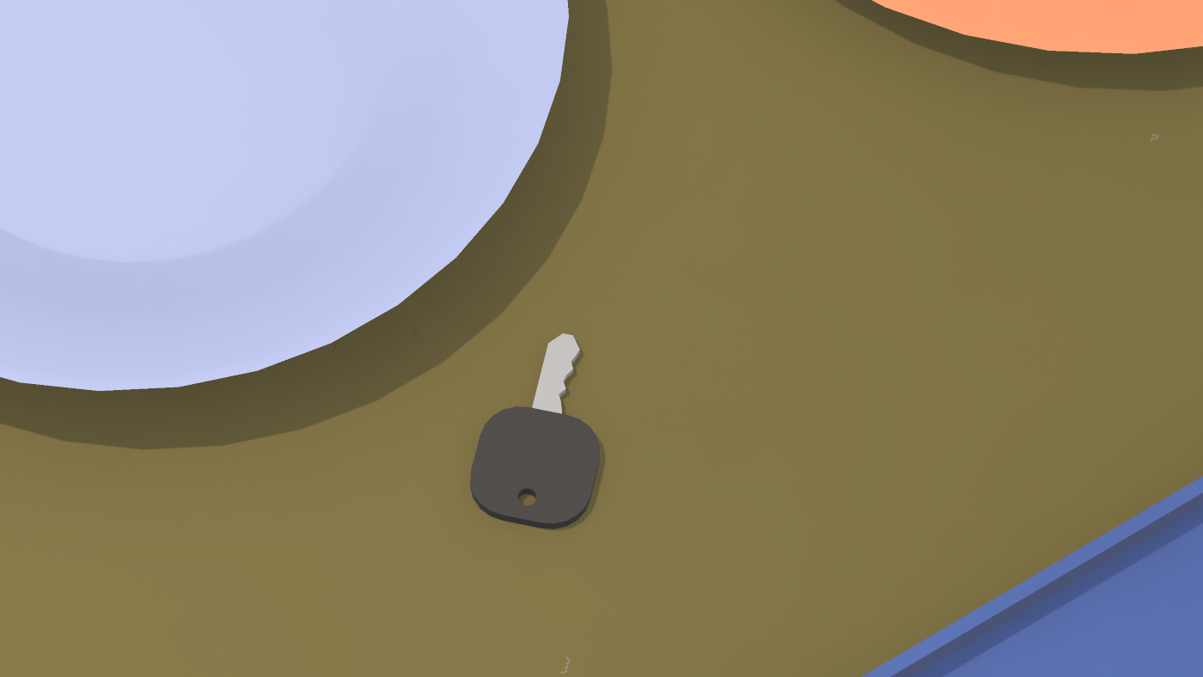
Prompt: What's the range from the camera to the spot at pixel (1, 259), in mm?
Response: Roughly 814 millimetres.

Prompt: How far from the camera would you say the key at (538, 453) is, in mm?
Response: Roughly 800 millimetres.

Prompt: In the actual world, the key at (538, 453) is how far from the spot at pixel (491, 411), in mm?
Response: Roughly 15 millimetres.

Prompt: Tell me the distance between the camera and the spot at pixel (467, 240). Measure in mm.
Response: Roughly 800 millimetres.

